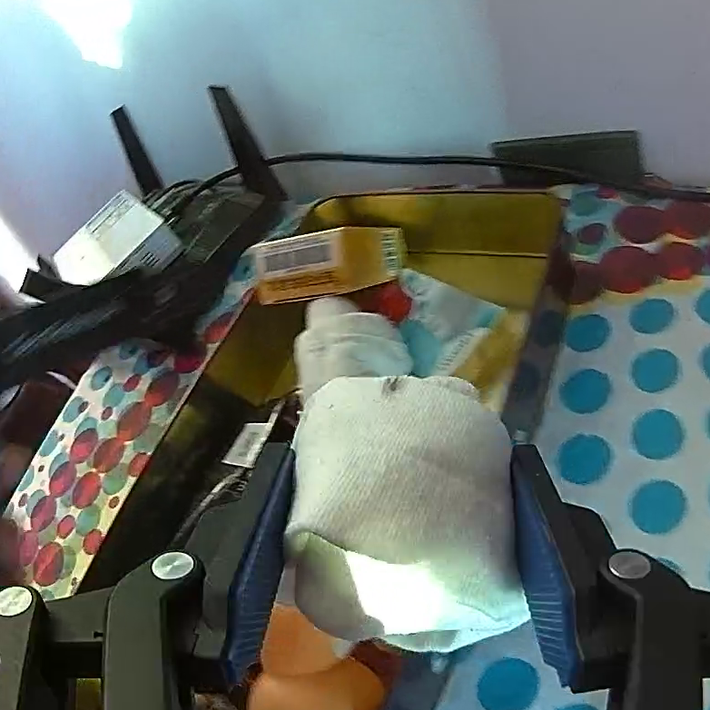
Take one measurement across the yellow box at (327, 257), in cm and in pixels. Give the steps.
Real size ~ 3.0 cm
Opposite edges: (323, 230), (334, 295)
Size in the image = sqrt((334 - 323)**2 + (295 - 230)**2) = 66 px
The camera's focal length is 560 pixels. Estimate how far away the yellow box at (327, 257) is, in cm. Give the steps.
Distance from the camera = focal length * real size / size in the image = 560 * 3.0 / 66 = 25.5 cm
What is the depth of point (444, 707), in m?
0.175
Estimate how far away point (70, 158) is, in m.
0.533
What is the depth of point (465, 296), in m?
0.275
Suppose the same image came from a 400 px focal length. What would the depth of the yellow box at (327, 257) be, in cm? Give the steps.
Distance from the camera = focal length * real size / size in the image = 400 * 3.0 / 66 = 18.2 cm
